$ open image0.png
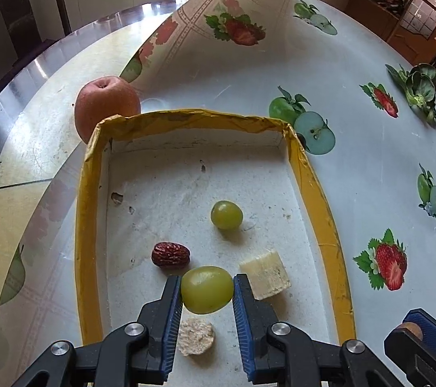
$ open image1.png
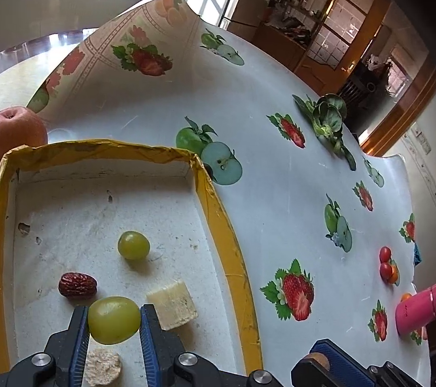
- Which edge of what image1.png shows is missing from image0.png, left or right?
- right
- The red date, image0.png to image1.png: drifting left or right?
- left
